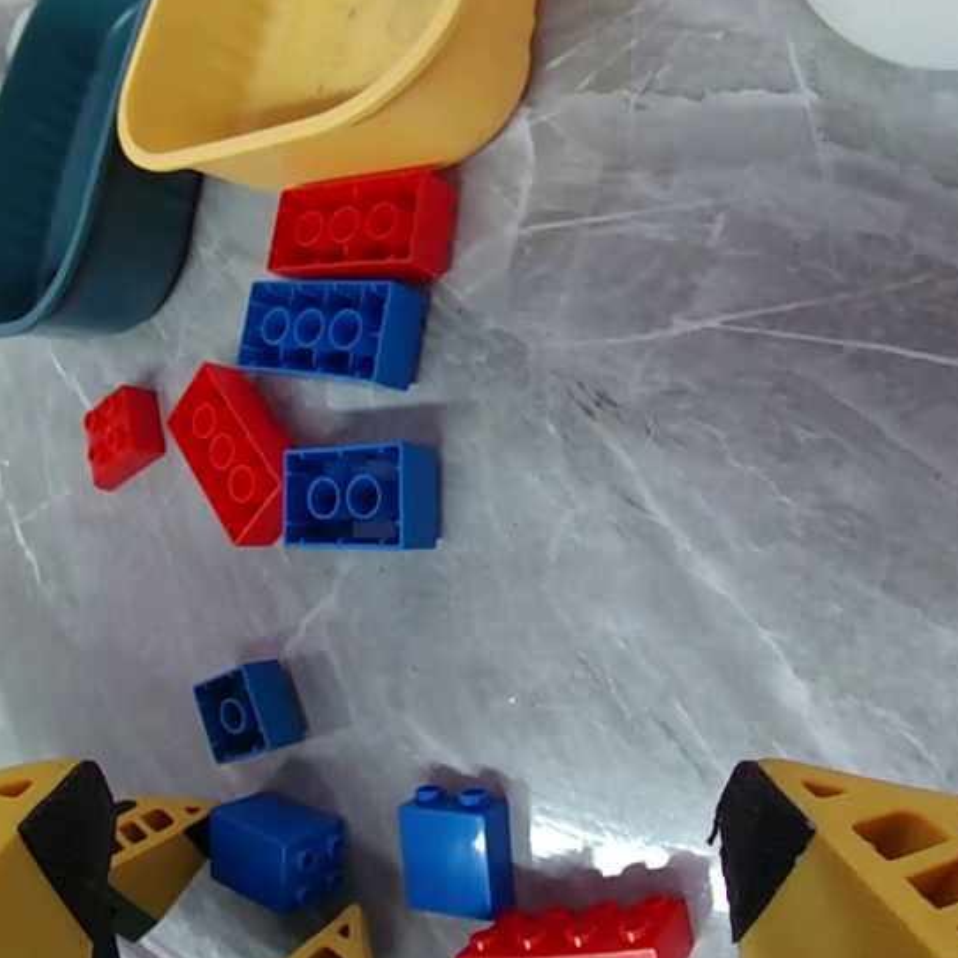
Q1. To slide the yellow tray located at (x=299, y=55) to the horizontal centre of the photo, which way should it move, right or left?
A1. right

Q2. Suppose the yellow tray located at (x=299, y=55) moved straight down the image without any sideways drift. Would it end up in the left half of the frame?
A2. yes

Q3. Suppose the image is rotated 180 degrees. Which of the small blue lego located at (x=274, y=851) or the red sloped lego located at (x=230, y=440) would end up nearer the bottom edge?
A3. the red sloped lego

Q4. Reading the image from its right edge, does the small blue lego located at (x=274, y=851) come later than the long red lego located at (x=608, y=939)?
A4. yes

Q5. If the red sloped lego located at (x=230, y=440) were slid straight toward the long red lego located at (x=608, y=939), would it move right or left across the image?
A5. right

